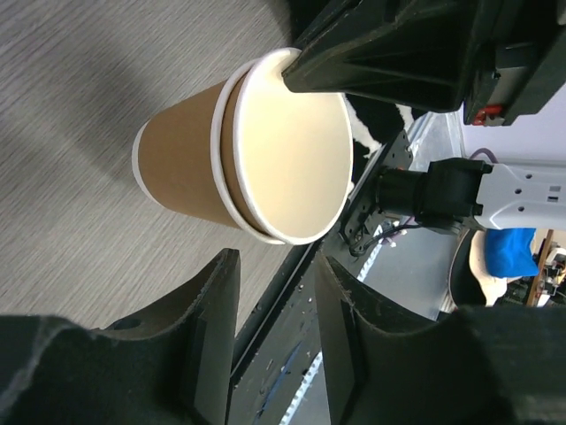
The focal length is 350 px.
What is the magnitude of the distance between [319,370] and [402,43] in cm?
43.6

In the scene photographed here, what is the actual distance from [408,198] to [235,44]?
0.280 metres

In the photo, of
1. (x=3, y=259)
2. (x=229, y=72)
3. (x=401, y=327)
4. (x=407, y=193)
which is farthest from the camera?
(x=407, y=193)

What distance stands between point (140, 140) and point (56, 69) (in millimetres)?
69

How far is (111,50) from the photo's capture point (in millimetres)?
224

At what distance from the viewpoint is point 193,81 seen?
27.0 centimetres

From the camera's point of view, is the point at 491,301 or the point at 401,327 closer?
the point at 401,327

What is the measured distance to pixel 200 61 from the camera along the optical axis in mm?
271

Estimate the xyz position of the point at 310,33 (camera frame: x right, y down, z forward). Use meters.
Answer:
(0.012, -0.078, 0.150)

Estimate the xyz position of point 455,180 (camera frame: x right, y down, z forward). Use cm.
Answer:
(19.5, -3.9, 39.2)

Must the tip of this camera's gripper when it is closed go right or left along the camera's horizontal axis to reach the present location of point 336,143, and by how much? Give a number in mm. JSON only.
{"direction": "right", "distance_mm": 32}

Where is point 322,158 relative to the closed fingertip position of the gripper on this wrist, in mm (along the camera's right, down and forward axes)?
(25, -50, 46)

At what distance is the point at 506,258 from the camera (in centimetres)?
77.9

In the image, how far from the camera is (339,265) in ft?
0.393

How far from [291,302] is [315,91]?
28.6 centimetres

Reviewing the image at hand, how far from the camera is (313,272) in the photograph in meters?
0.427

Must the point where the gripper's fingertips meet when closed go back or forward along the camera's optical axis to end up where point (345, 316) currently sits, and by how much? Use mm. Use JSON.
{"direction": "back", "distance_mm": 69}

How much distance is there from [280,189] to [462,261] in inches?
29.51

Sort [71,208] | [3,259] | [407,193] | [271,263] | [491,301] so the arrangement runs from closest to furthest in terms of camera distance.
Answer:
[3,259] → [71,208] → [271,263] → [407,193] → [491,301]

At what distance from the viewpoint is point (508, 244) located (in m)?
0.779

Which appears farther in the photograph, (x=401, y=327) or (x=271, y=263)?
(x=271, y=263)

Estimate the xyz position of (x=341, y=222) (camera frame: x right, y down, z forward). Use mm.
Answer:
(74, 11, 447)

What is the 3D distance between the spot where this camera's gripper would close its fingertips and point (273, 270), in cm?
22.6

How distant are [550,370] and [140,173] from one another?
20.2 centimetres

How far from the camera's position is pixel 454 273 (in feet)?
2.664

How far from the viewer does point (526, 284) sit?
267.9cm

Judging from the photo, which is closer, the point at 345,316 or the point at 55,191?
the point at 345,316
